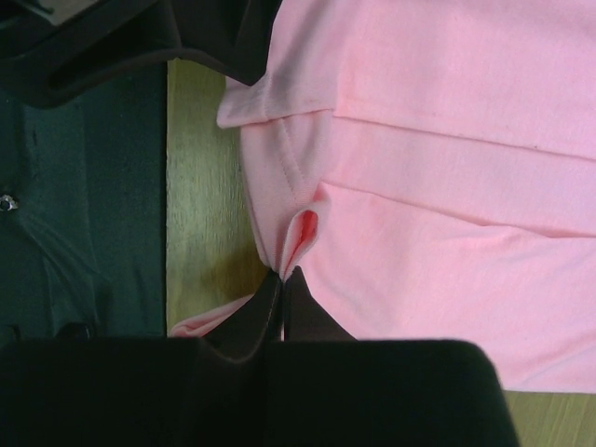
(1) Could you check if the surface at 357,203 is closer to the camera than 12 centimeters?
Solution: no
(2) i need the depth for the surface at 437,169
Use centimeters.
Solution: Roughly 20.5 centimeters.
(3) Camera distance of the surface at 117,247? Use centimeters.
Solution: I'd say 20.1 centimeters.
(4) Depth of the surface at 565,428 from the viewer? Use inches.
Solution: 11.0 inches.
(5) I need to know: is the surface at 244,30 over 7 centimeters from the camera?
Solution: yes
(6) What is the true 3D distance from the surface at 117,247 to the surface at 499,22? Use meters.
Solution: Approximately 0.232 meters.
